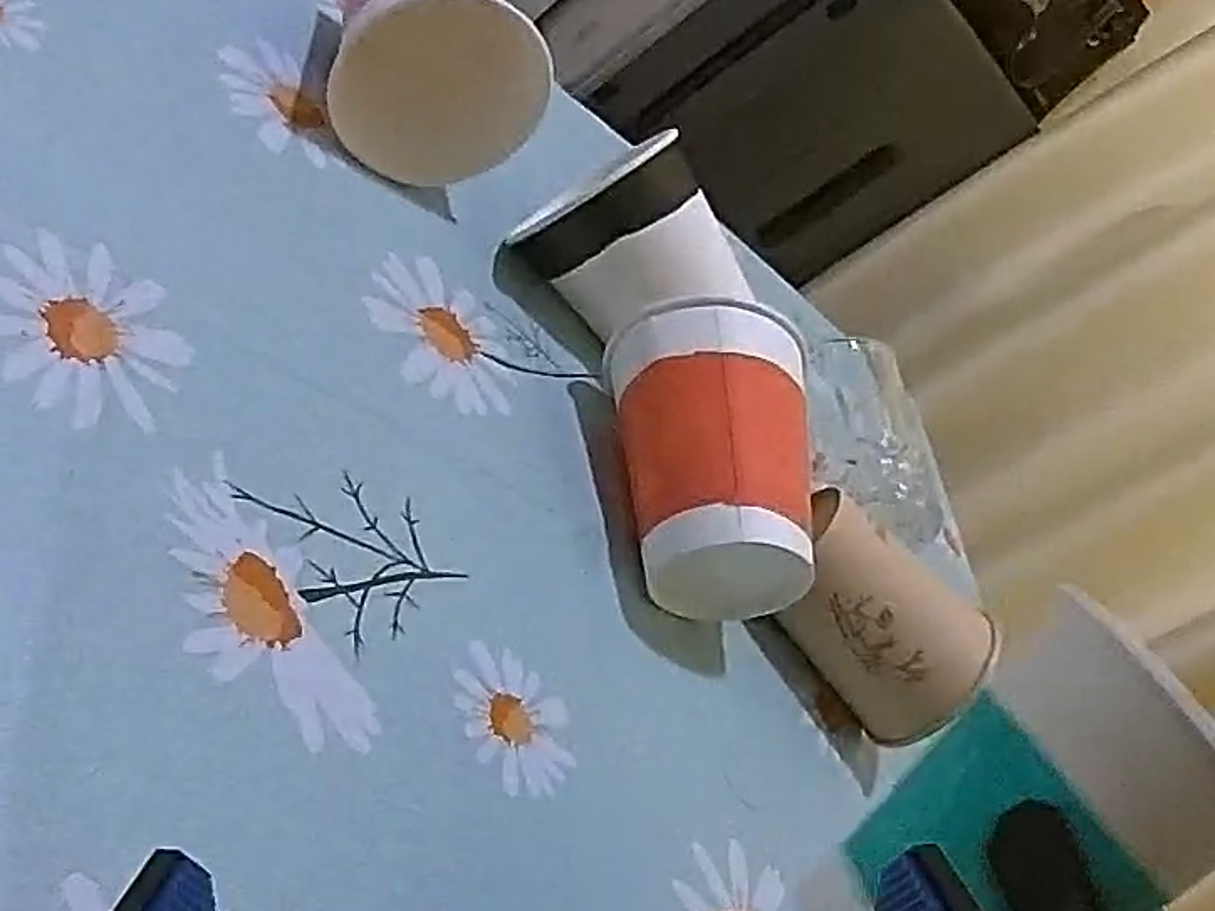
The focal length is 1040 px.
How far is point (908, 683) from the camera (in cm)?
37.0
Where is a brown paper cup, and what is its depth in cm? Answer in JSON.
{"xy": [886, 628], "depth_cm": 36.6}
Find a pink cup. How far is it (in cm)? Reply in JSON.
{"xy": [440, 83], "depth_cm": 31.2}
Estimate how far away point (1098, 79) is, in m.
1.126
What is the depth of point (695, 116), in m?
1.210
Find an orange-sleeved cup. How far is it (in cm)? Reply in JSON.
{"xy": [710, 378], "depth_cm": 32.6}
